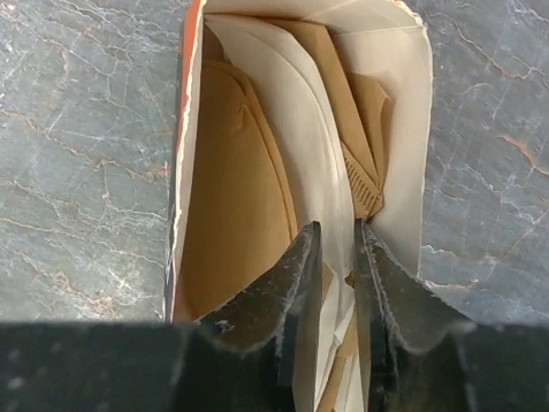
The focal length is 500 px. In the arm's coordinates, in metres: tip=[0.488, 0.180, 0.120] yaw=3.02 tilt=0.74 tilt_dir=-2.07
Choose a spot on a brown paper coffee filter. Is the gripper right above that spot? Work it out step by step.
Brown paper coffee filter: pixel (242, 227)
Where the gripper would land: (323, 219)
Offset right in the picture ≈ -0.023 m
Offset up in the picture ≈ -0.011 m
Picture right, in the arm's axes = (cos(yaw), sin(yaw)) = (cos(3.02), sin(3.02)) = (-0.993, 0.121)
Picture up, in the arm's axes = (-sin(yaw), cos(yaw)) = (-0.121, -0.993)
Move = offset right × picture right + offset up × picture up = -0.023 × (-0.993, 0.121) + (-0.011) × (-0.121, -0.993) = (0.024, 0.008) m
New position = tip + move = (0.488, 0.180) + (0.024, 0.008) = (0.512, 0.188) m
Distance to move = √(0.024² + 0.008²) = 0.025 m
Lined up (within 0.02 m)? 0.025 ≥ 0.02, so no
